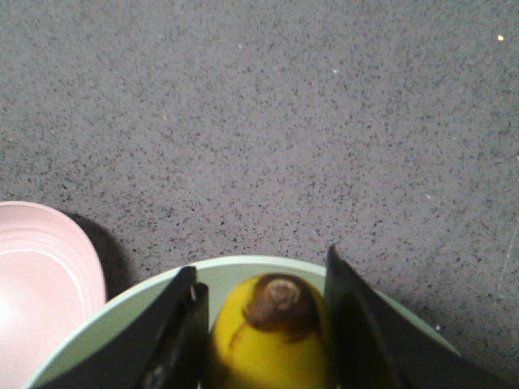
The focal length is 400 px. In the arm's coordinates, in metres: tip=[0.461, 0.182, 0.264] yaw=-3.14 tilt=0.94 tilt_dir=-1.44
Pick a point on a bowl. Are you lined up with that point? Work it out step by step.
Bowl: pixel (224, 271)
Going straight down, the gripper lands at: (267, 294)
Gap right in the image ≈ -0.026 m
Gap up in the image ≈ 0.024 m
Image right, in the arm's axes = (cos(yaw), sin(yaw)) = (cos(-3.14), sin(-3.14)) = (-1.000, -0.002)
Image up, in the arm's axes = (-sin(yaw), cos(yaw)) = (0.002, -1.000)
Move = gap right * image right + gap up * image up = -0.026 * (-1.000, -0.002) + 0.024 * (0.002, -1.000) = (0.026, -0.024) m
New position = tip + move = (0.461, 0.182) + (0.026, -0.024) = (0.487, 0.158) m
Length of the move = sqrt(0.026^2 + (-0.024)^2) = 0.035 m
Lined up (within 0.02 m)? 0.035 >= 0.02, so no
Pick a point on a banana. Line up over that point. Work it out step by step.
Banana: pixel (271, 336)
Going straight down, the gripper lands at: (267, 294)
Gap right in the image ≈ 0.004 m
Gap up in the image ≈ -0.016 m
Image right, in the arm's axes = (cos(yaw), sin(yaw)) = (cos(-3.14), sin(-3.14)) = (-1.000, -0.002)
Image up, in the arm's axes = (-sin(yaw), cos(yaw)) = (0.002, -1.000)
Move = gap right * image right + gap up * image up = 0.004 * (-1.000, -0.002) + (-0.016) * (0.002, -1.000) = (-0.004, 0.016) m
New position = tip + move = (0.461, 0.182) + (-0.004, 0.016) = (0.457, 0.198) m
Length of the move = sqrt((-0.004)^2 + 0.016^2) = 0.016 m
Lined up to begin with (within 0.02 m)? 0.016 < 0.02, so yes
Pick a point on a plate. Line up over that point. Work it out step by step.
Plate: pixel (51, 273)
Going straight down, the gripper lands at: (267, 294)
Gap right in the image ≈ -0.175 m
Gap up in the image ≈ 0.066 m
Image right, in the arm's axes = (cos(yaw), sin(yaw)) = (cos(-3.14), sin(-3.14)) = (-1.000, -0.002)
Image up, in the arm's axes = (-sin(yaw), cos(yaw)) = (0.002, -1.000)
Move = gap right * image right + gap up * image up = -0.175 * (-1.000, -0.002) + 0.066 * (0.002, -1.000) = (0.175, -0.066) m
New position = tip + move = (0.461, 0.182) + (0.175, -0.066) = (0.636, 0.116) m
Length of the move = sqrt(0.175^2 + (-0.066)^2) = 0.187 m
Lined up to begin with (within 0.02 m)? 0.187 >= 0.02, so no
